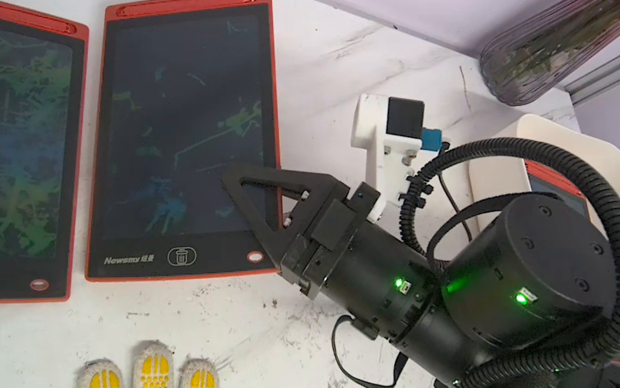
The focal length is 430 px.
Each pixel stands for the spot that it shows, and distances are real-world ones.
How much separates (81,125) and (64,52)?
0.206ft

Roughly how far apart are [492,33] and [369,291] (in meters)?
0.549

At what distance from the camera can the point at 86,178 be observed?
0.324 meters

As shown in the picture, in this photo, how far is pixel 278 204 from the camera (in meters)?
0.306

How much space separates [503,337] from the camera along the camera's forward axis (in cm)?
23.8

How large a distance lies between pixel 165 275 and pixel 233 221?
2.29 inches

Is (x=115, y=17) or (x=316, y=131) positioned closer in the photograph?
(x=115, y=17)

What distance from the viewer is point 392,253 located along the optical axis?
0.275 metres

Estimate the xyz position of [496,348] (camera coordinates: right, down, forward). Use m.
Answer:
(0.099, 0.079, 0.248)

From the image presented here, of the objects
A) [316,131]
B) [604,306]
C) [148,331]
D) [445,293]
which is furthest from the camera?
[316,131]

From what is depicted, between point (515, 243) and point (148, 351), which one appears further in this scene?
point (148, 351)

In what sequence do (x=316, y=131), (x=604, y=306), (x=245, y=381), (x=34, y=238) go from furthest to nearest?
(x=316, y=131) → (x=245, y=381) → (x=34, y=238) → (x=604, y=306)

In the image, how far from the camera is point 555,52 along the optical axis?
24.56 inches

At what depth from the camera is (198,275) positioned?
289mm

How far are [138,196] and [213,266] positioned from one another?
0.077 meters

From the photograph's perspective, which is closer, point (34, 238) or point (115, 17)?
point (34, 238)

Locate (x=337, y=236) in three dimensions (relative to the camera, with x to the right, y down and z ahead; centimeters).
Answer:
(1.5, 2.4, 26.5)

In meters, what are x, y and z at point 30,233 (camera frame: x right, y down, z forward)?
(-0.199, 0.026, 0.285)

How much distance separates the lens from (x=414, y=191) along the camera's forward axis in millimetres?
309

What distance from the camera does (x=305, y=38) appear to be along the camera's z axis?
0.509m

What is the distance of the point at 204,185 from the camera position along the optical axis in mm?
313

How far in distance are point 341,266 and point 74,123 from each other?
0.233 m

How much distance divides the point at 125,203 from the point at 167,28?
149mm
